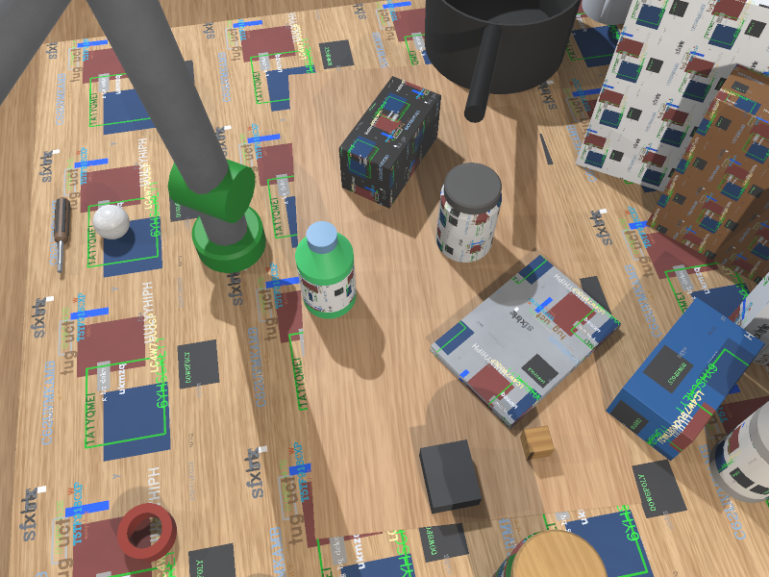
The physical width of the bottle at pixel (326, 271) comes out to 56 millimeters.
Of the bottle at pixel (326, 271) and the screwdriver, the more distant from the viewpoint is the screwdriver.
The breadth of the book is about 118 millimeters.
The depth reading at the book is 781 millimeters.
